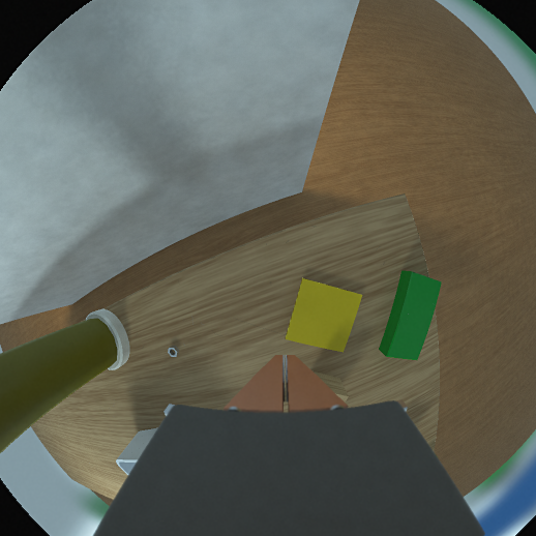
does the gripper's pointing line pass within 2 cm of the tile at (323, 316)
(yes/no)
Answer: No.
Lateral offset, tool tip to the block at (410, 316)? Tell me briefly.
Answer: Probably 14.2 cm to the right.
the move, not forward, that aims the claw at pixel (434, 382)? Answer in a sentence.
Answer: That's 23.2 cm to the right and 12.0 cm down.
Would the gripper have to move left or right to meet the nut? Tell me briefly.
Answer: Left, I think.
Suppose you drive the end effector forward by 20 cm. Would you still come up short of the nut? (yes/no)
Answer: No.
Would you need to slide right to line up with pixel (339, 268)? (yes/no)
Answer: Yes.
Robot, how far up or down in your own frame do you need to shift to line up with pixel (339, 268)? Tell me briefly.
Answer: Estimate: 4.9 cm up.
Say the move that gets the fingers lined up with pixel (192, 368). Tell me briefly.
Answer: About 11.6 cm to the left and 7.7 cm down.
